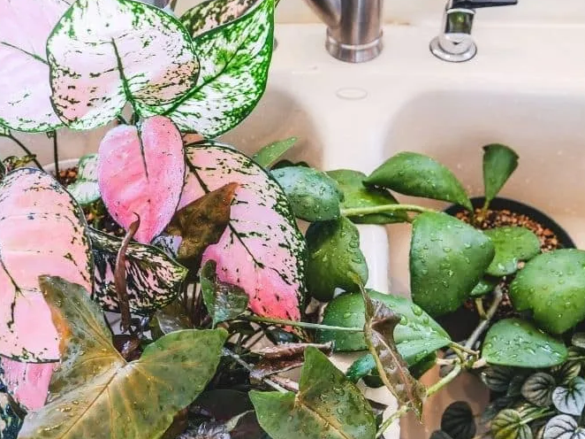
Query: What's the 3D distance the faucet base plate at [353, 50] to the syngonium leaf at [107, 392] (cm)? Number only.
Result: 56.6
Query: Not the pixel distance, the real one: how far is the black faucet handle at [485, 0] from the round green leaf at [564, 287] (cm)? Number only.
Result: 36.1
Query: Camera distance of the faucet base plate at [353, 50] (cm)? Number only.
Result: 103.2
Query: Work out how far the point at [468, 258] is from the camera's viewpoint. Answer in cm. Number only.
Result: 75.4
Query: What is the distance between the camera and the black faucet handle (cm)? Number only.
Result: 100.4
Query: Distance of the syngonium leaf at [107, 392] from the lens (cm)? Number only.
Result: 58.0
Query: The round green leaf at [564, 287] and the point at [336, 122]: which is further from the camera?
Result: point at [336, 122]
